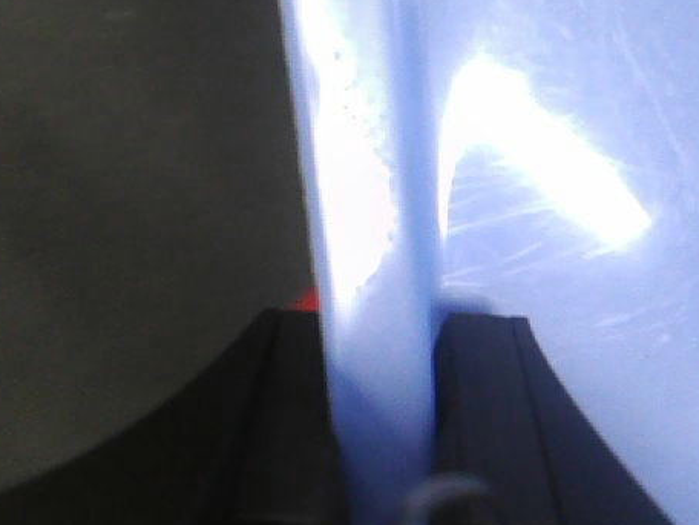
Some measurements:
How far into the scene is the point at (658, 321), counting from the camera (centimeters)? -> 15.9 centimeters from the camera.
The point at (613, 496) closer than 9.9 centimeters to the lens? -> yes
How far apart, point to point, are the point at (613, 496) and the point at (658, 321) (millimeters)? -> Somewhere around 93 millimeters.
